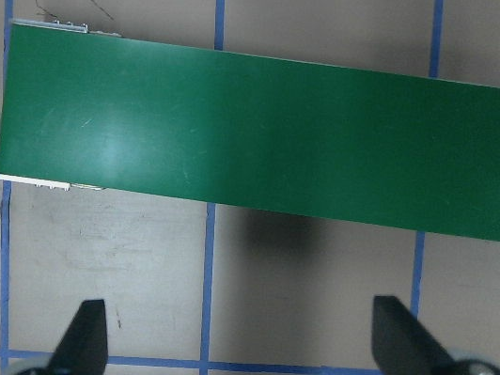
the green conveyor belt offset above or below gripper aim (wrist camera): up 48 mm
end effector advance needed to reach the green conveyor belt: 275 mm
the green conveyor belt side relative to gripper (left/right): right
